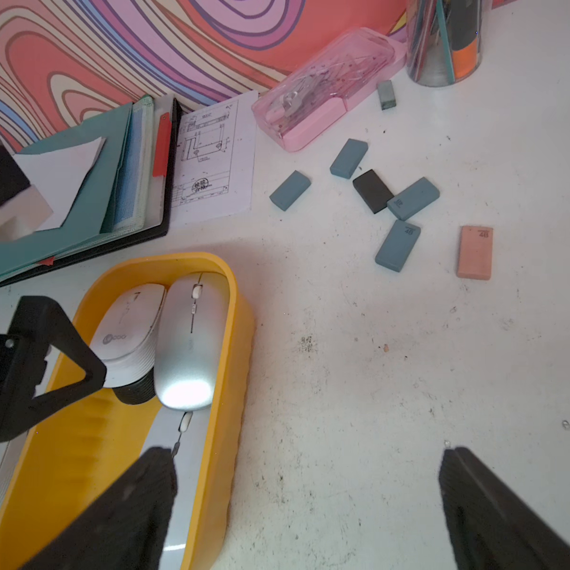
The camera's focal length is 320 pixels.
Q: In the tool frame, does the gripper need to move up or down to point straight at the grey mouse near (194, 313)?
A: down
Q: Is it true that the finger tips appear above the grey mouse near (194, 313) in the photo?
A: no
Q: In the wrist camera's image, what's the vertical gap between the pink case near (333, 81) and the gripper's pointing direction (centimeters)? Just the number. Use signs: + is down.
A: -12.3
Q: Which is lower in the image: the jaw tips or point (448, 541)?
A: point (448, 541)
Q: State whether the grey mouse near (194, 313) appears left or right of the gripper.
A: left
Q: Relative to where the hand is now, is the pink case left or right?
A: right
